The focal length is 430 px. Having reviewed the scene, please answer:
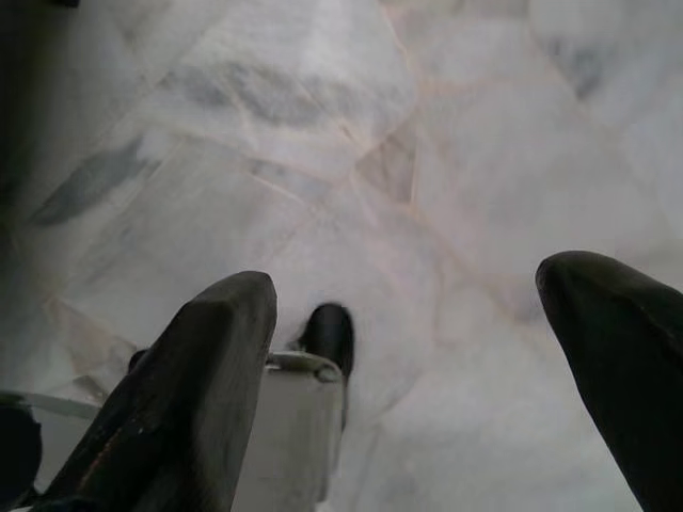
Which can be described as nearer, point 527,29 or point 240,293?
point 240,293

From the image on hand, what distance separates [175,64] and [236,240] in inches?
11.54

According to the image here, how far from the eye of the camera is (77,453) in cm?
5.3

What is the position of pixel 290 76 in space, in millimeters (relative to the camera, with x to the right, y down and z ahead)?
(-78, -261, 654)

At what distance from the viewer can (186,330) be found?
2.70 inches

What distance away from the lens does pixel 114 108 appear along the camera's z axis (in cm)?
68.6

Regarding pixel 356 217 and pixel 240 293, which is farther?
pixel 356 217

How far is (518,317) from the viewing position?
62.2 cm

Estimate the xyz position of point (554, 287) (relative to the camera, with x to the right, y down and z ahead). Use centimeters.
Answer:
(4.7, 0.9, 9.5)

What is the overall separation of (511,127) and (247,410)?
64.0 cm

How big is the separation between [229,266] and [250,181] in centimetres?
13.2

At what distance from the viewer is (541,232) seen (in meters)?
0.621

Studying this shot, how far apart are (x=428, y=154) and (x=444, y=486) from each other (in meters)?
0.488

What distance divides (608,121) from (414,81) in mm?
283

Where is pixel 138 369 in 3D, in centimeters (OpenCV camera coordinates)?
(-2.9, 1.7, 6.2)

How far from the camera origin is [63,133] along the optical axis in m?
0.703

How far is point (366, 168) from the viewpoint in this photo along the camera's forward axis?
646 millimetres

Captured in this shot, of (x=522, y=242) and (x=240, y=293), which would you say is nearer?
(x=240, y=293)

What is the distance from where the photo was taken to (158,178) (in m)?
0.671

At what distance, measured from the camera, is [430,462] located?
62.8 centimetres

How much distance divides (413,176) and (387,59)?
0.587 feet
